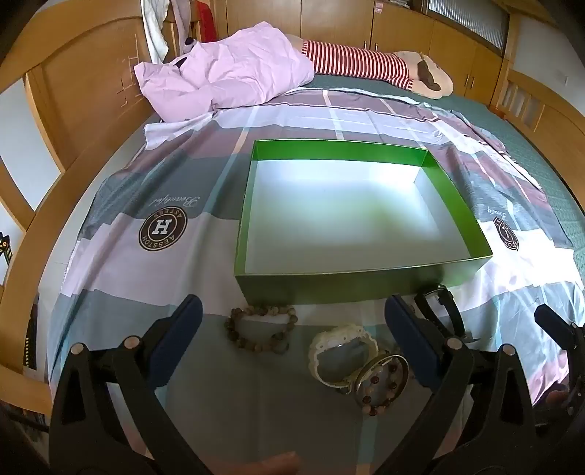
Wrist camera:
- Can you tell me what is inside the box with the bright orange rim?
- The rim is green, and the box is empty.
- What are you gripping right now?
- Nothing; the gripper is empty.
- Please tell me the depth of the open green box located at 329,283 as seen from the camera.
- 18.5 cm.
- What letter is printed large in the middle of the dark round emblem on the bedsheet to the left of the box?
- The round emblem has a large letter H in its middle.
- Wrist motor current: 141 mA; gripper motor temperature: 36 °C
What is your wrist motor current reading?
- My wrist motor current is 141 mA.
